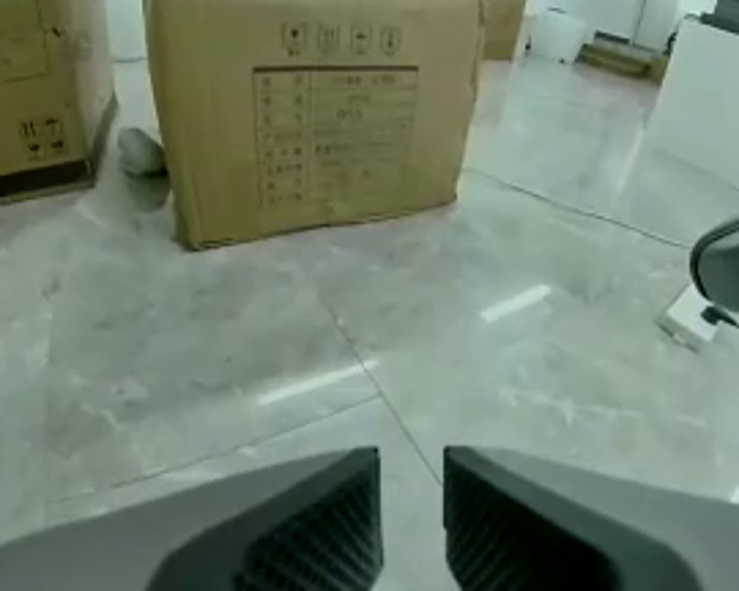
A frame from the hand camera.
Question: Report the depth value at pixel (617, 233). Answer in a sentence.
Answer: From the viewpoint of this photo, pixel (617, 233) is 0.848 m away.

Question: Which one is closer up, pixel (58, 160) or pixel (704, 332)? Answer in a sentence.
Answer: Of pixel (58, 160) and pixel (704, 332), nearest the camera position is pixel (704, 332).

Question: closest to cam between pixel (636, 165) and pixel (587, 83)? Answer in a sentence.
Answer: Of pixel (636, 165) and pixel (587, 83), the one in front from the camera's view is pixel (636, 165).

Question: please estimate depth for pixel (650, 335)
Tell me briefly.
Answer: The depth at pixel (650, 335) is 0.601 m.

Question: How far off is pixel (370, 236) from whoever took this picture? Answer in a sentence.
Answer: Seen from the camera, pixel (370, 236) lies at a depth of 0.757 m.

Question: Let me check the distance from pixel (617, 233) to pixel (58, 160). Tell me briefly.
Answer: Between pixel (617, 233) and pixel (58, 160), the distance is 1.257 m.

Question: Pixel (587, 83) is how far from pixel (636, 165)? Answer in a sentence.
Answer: A straight line from pixel (636, 165) to pixel (587, 83) would be 1.855 m long.

